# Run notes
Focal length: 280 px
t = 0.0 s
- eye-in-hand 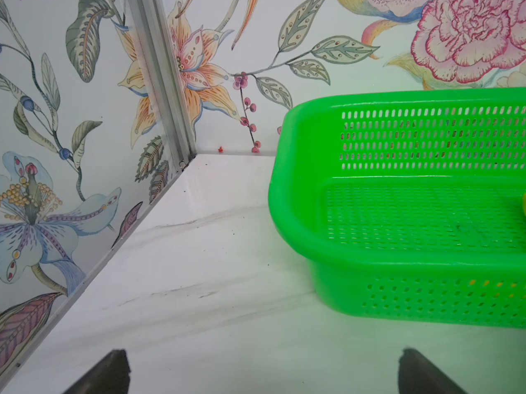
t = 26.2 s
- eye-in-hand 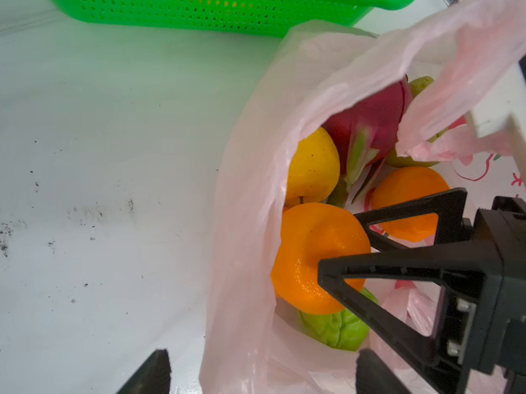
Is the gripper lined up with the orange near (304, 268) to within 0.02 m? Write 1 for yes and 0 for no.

0

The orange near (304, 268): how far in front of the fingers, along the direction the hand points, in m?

0.08 m

